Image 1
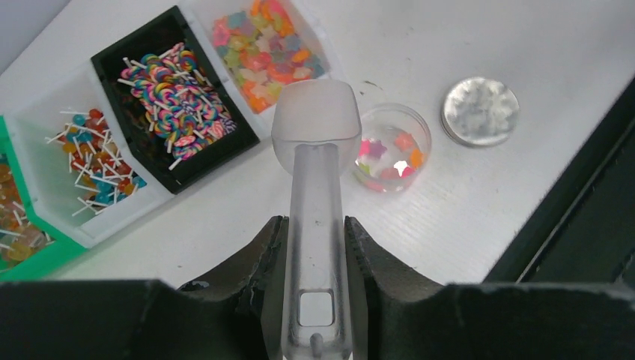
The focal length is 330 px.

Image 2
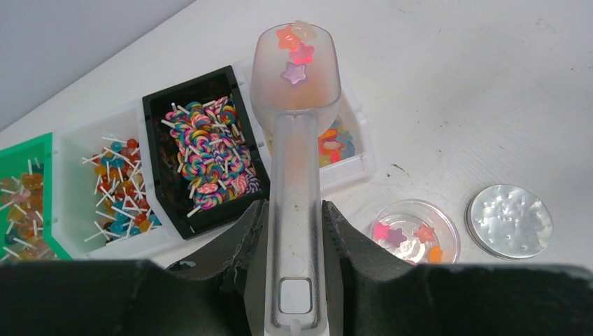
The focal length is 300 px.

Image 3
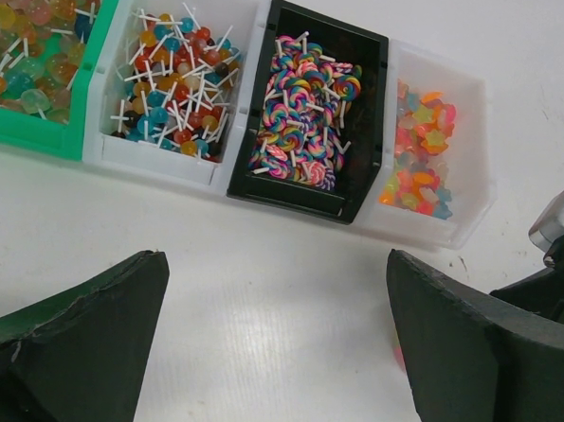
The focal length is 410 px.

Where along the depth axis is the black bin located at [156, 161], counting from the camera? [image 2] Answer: 34.1 cm.
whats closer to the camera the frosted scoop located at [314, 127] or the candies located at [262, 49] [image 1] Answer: The frosted scoop.
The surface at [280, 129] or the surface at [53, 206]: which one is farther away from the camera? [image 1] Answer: The surface at [53, 206].
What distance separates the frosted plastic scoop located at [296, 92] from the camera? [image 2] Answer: 18.1 cm.
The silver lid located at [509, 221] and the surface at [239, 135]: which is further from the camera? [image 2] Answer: The surface at [239, 135].
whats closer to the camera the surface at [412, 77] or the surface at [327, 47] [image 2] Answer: The surface at [327, 47].
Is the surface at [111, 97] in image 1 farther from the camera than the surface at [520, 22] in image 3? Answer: No.
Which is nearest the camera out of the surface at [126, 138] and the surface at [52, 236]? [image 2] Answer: The surface at [52, 236].
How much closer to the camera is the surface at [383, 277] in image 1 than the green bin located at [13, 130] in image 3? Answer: 24.5 cm.
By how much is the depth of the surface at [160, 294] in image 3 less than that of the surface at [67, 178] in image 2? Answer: 21.6 cm.
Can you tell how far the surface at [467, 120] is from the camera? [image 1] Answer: 36.7 cm.
